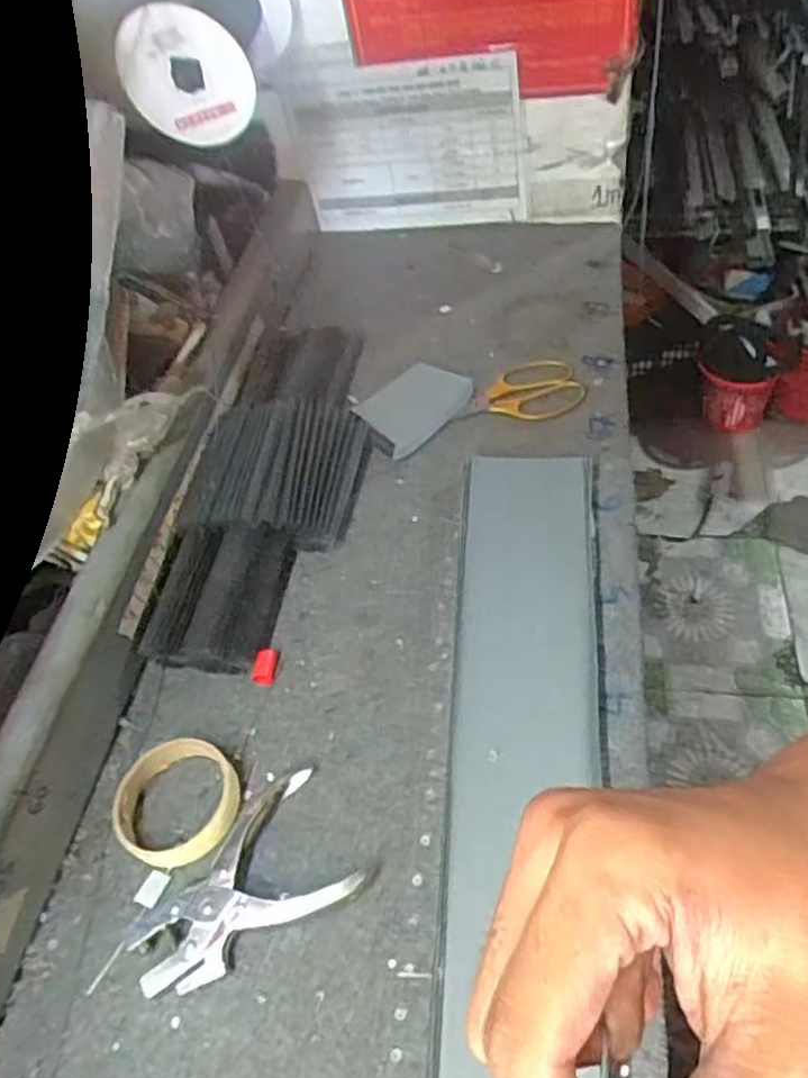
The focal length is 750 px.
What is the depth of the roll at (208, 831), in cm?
54.8
